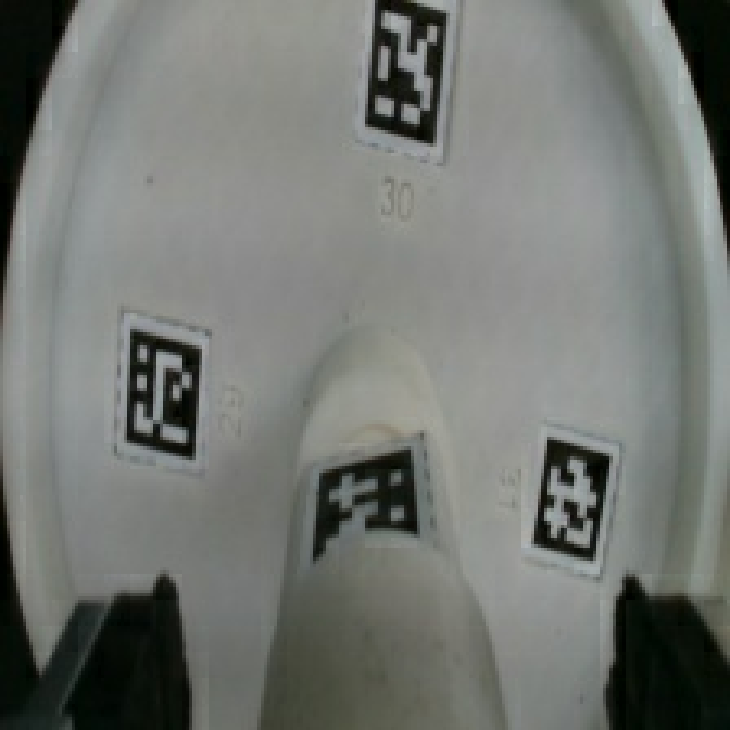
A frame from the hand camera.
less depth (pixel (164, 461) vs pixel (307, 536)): pixel (307, 536)
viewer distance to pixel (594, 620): 6.6 inches
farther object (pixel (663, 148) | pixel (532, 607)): pixel (532, 607)
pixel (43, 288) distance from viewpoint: 5.6 inches
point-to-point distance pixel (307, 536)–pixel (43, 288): 3.7 inches
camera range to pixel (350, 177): 5.8 inches
